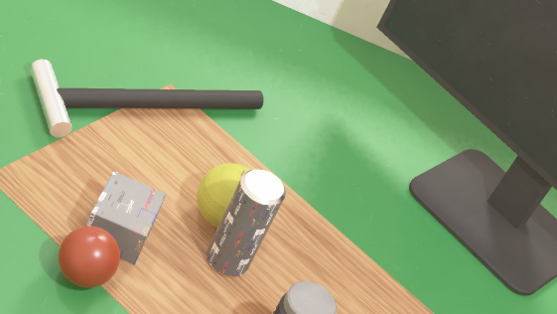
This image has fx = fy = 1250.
Operator: Along the optical axis, what's the offset from the ball at pixel (x=88, y=256) to the spot at pixel (x=458, y=235), in feet? Roughly is fine.
Robot: roughly 1 ft
Operator: How far from the camera would you say the hammer at pixel (x=127, y=98) is, in feet? Roughly is fine.
Robot: roughly 5 ft
Operator: How far into the scene is the spot at pixel (x=411, y=97), counting from the camera, in feet? Roughly is fine.
Robot: roughly 6 ft
Operator: Find the distance between the spot at pixel (x=198, y=130) and the camera. Answer in feet. Roughly is fine.
Robot: roughly 5 ft
